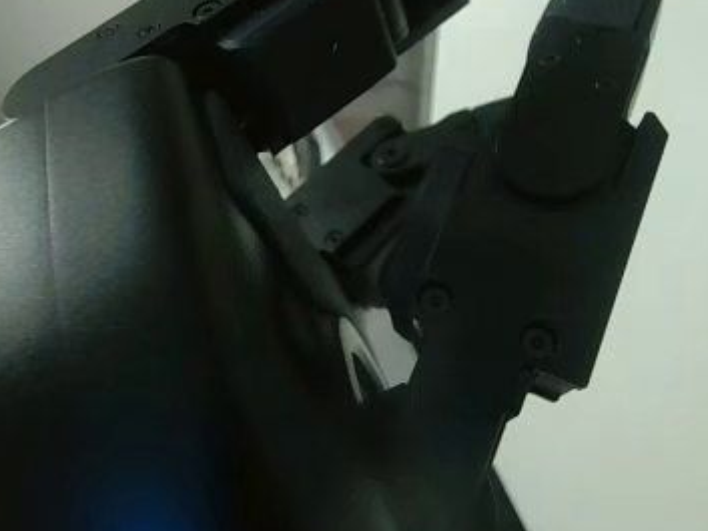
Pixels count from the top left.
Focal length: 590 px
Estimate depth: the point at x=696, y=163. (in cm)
About 33.1cm.
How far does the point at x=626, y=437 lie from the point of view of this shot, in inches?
About 18.7in.
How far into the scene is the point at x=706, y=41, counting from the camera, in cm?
About 30.3cm.
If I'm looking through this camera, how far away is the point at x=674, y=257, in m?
About 0.368m.
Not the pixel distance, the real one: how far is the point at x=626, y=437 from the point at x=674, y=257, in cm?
About 17.8cm.
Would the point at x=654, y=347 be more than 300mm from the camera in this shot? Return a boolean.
True
